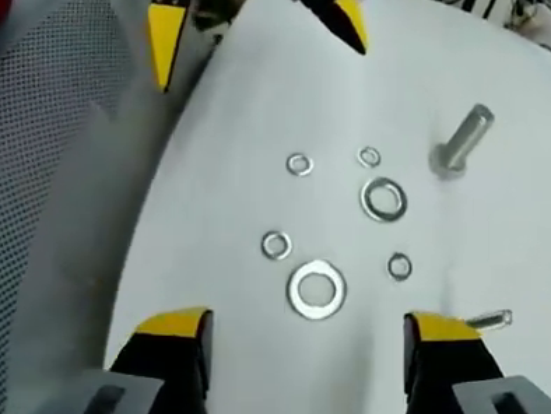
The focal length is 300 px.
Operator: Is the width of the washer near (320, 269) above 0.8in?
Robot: yes
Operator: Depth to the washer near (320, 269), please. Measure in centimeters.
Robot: Measured from the camera, the washer near (320, 269) is 17.6cm away.
